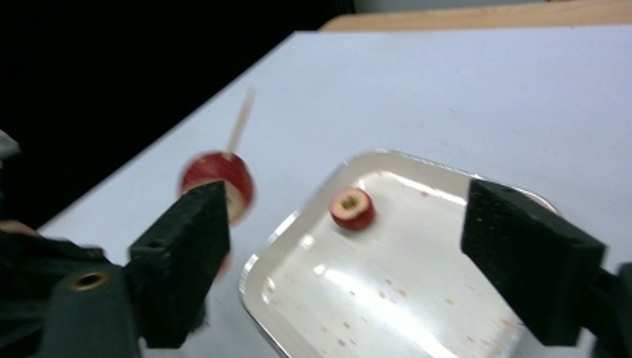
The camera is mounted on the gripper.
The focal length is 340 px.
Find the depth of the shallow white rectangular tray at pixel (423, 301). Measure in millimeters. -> 182
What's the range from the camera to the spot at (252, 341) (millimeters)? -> 208
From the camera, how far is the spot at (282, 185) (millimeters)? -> 305
